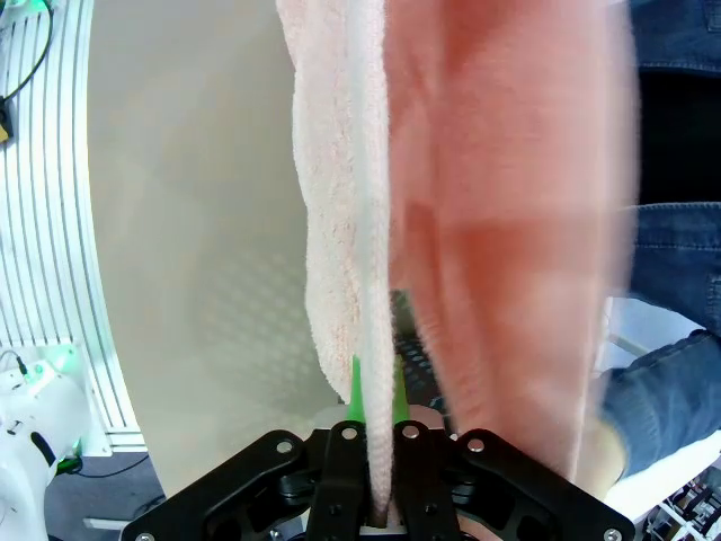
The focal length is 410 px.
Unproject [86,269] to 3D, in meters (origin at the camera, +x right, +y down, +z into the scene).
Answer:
(-0.458, -0.014, 0.567)

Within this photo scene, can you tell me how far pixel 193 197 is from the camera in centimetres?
45.6

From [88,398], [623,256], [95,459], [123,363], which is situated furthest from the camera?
[95,459]

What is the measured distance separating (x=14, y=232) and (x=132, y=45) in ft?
1.32

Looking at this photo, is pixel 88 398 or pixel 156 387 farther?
pixel 88 398

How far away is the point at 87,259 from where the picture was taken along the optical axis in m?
0.56

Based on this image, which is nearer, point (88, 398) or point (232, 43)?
point (232, 43)

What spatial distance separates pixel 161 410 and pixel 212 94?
0.43 meters

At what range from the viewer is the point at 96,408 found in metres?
0.61

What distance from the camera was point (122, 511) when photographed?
1526mm

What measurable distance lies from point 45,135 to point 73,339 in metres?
0.35

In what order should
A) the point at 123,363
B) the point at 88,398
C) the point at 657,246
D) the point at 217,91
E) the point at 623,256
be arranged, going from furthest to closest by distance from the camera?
the point at 88,398 → the point at 123,363 → the point at 217,91 → the point at 623,256 → the point at 657,246

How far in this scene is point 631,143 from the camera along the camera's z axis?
34.7 centimetres

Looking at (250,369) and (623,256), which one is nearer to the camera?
(623,256)

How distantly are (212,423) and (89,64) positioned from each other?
51.6 centimetres

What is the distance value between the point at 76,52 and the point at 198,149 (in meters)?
0.35

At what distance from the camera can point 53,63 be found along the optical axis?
465mm

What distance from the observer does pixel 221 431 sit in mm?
538

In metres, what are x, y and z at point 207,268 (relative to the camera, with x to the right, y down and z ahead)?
(-0.192, -0.012, 0.481)

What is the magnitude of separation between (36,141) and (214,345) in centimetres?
46.9

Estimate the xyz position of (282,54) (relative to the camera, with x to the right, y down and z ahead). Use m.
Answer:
(-0.097, -0.271, 0.437)

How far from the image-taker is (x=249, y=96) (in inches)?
17.42

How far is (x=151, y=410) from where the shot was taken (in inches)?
19.91
